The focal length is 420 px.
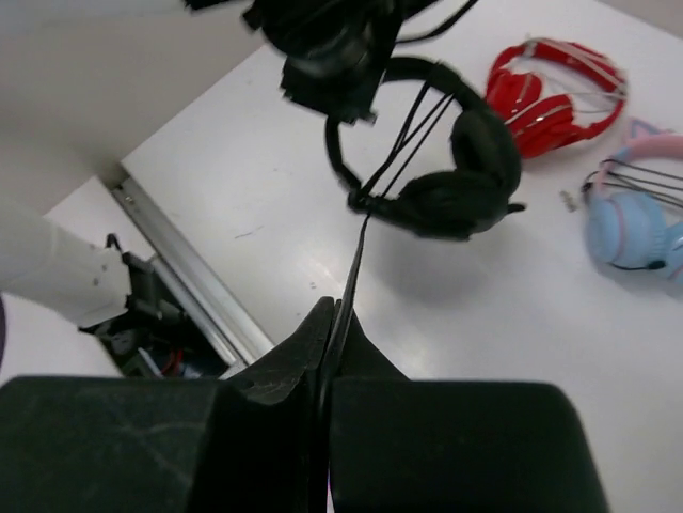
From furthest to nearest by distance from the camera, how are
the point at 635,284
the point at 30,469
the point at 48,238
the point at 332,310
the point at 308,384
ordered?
the point at 635,284 → the point at 48,238 → the point at 332,310 → the point at 308,384 → the point at 30,469

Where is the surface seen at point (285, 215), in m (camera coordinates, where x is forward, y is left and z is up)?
(0.579, 0.090, 0.052)

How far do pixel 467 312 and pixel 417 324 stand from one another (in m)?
0.060

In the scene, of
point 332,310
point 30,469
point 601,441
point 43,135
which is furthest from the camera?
point 43,135

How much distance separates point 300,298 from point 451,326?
7.42 inches

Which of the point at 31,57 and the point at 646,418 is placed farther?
the point at 31,57

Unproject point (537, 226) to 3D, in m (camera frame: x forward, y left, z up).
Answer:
(0.517, -0.231, 0.034)

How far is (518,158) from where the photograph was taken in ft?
1.279

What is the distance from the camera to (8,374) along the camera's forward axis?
553 millimetres

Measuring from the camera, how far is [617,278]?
479mm

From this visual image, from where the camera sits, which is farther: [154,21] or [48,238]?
[154,21]

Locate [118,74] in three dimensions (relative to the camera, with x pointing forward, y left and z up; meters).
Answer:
(0.568, 0.318, 0.245)

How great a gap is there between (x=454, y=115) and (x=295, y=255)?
0.301 m

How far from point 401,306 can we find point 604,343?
22.6 cm

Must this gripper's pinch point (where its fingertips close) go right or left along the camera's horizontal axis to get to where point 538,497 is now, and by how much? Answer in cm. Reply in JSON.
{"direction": "right", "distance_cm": 1.9}

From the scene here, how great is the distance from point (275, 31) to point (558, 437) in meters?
0.237

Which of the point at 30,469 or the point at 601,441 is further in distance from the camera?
the point at 601,441

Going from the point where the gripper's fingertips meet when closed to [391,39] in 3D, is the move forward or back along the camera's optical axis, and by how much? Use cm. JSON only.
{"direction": "forward", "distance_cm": 14.7}

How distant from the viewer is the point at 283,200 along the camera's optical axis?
23.19 inches

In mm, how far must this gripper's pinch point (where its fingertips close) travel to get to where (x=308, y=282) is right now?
391

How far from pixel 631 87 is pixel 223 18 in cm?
59.4

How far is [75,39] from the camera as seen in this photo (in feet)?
1.642

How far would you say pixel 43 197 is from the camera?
614 mm

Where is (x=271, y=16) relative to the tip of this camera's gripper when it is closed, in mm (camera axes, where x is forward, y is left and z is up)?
(65, 35, 141)

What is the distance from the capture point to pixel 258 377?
0.256 ft

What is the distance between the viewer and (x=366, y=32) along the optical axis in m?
0.255

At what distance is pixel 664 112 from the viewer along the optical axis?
0.548m
